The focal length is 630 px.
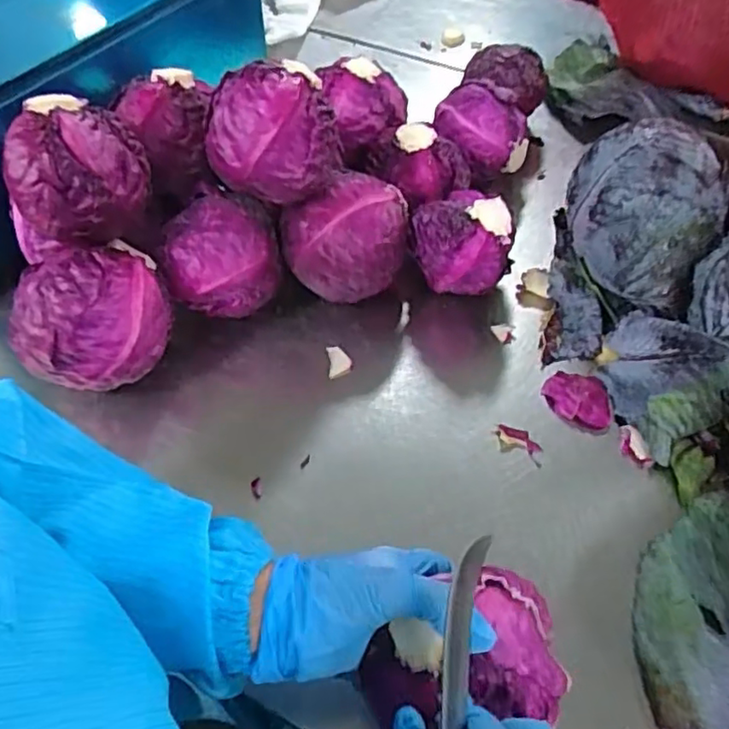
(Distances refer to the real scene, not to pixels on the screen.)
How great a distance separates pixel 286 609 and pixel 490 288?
38.8 cm

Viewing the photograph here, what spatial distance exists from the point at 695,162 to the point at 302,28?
673 mm

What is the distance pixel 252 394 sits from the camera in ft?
1.851

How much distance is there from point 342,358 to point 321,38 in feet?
2.066

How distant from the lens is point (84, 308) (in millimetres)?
478

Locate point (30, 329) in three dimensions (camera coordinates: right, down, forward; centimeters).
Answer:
(-25.0, -2.6, 47.0)

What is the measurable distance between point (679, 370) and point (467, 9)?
74.9 cm

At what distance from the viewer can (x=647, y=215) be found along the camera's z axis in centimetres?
53.3

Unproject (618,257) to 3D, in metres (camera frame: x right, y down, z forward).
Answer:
(0.226, -0.095, 0.560)

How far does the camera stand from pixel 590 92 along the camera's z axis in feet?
2.636

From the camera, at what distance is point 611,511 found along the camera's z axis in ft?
1.586

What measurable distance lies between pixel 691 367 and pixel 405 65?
0.635 metres

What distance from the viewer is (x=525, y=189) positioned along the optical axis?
0.736 m

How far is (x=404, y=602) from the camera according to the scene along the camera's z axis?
0.315 m

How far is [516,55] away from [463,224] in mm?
314

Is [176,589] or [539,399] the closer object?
[176,589]

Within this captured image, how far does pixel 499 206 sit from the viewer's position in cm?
55.4

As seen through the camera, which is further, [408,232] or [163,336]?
[408,232]

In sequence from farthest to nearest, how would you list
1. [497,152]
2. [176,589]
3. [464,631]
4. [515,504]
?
[497,152], [515,504], [176,589], [464,631]

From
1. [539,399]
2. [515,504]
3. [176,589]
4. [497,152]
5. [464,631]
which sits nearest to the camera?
[464,631]

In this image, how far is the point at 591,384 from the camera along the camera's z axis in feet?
1.770

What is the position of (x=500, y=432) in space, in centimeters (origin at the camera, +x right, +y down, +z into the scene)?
(11.4, 5.7, 52.9)

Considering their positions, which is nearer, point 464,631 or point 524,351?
point 464,631
